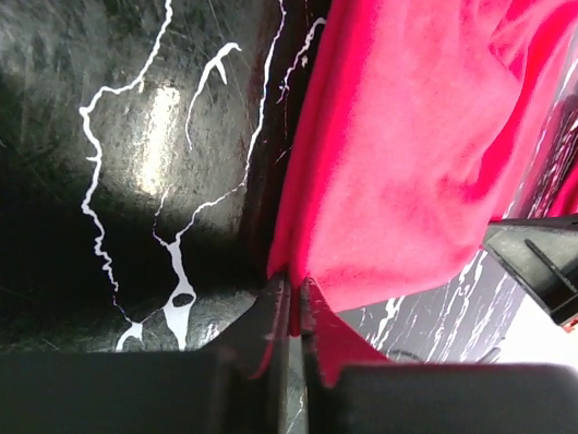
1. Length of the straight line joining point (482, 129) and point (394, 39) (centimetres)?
approx 9.0 cm
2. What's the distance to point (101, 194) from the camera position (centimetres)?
Its depth is about 9.4 cm.
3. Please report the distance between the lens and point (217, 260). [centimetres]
The camera is 12.8 cm from point (217, 260).
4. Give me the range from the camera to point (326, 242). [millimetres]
Looks like 145 mm.
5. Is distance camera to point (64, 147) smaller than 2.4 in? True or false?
False.
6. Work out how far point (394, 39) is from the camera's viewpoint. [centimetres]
Somewhere near 13.4 cm.
